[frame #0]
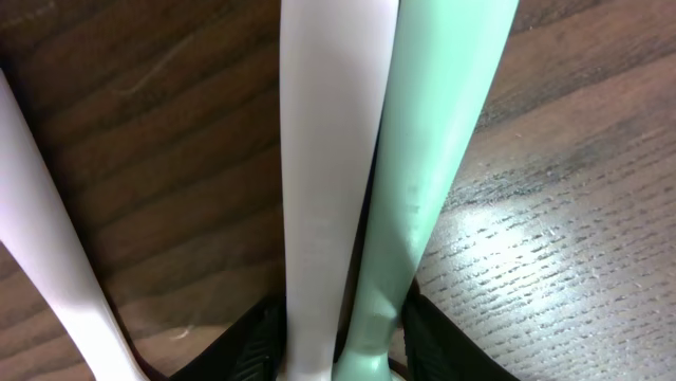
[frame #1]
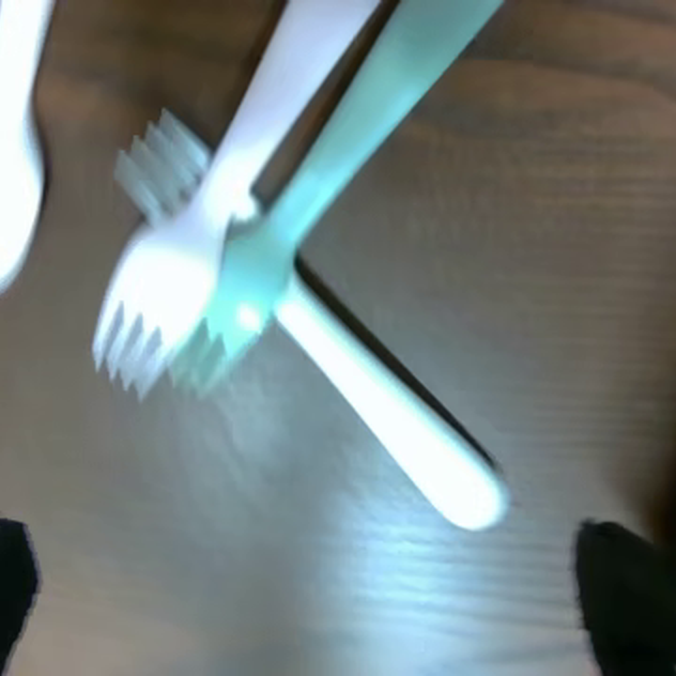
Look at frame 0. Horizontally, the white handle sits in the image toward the left.
